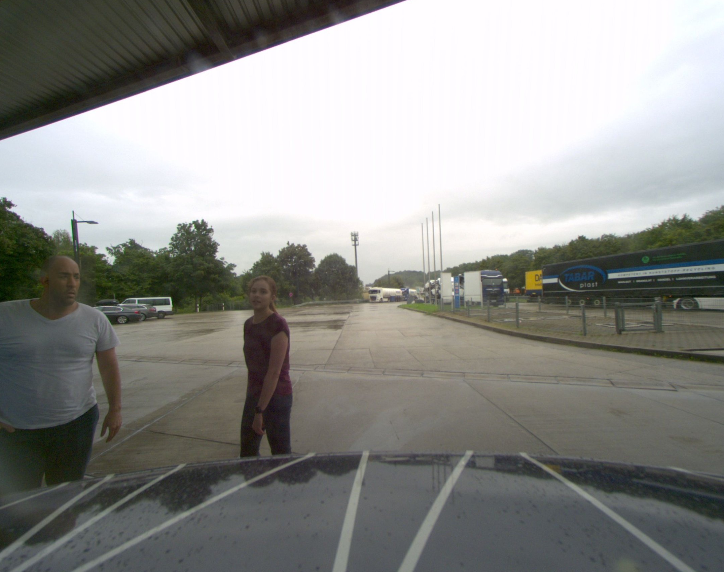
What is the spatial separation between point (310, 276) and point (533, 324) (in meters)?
50.9

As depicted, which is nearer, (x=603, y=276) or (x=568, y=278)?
(x=603, y=276)

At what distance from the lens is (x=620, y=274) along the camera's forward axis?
2195cm

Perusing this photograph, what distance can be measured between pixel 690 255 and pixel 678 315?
11327 mm

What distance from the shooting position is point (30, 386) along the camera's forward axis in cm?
153

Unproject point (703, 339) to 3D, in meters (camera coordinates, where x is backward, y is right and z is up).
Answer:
(-8.00, 9.14, -1.43)

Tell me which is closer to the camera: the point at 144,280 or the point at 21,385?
the point at 21,385

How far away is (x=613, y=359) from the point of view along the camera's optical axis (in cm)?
692

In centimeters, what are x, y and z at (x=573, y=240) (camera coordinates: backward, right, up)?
(-5483, 3800, 813)

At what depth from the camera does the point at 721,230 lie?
33423mm

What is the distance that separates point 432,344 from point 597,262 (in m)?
21.7

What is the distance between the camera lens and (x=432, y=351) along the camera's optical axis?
868cm

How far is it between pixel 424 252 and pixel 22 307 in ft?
120

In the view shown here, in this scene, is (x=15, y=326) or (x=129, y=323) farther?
(x=129, y=323)

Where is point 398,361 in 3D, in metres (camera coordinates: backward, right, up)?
(-7.49, 0.91, -1.87)

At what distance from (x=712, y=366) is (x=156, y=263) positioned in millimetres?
51531

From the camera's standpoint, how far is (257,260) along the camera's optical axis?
55.2 metres

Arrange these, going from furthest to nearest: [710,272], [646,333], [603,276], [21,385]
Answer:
[603,276]
[710,272]
[646,333]
[21,385]

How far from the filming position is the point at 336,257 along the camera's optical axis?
66576 millimetres

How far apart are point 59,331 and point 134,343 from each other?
531 inches

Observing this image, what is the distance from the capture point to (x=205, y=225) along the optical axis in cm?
4483

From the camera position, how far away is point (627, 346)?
7.60 m

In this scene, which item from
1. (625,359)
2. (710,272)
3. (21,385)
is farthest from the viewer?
(710,272)
